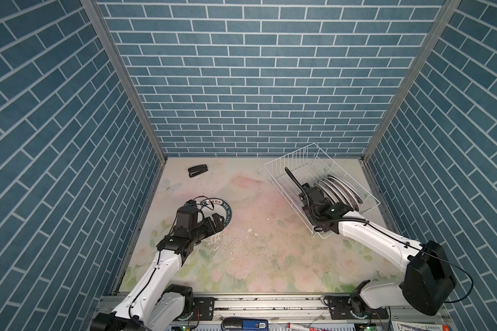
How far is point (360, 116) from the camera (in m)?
1.068
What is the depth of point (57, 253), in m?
0.600
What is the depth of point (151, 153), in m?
1.156
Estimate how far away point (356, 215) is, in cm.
57.2
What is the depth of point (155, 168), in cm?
121.3
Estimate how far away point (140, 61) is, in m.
0.860
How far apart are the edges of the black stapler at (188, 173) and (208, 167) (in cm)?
11.0
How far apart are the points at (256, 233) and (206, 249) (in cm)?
22.2
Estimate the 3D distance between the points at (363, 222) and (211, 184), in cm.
77.0
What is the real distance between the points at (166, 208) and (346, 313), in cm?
86.8
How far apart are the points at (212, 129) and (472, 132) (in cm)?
101.6
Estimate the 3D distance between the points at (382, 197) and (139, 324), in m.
1.159
